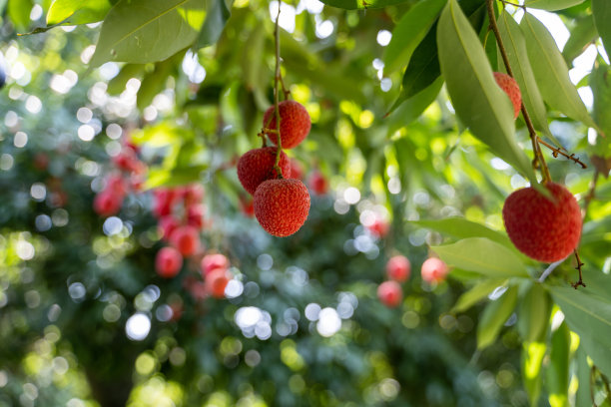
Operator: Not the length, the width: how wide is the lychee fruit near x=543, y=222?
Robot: 32 mm wide.
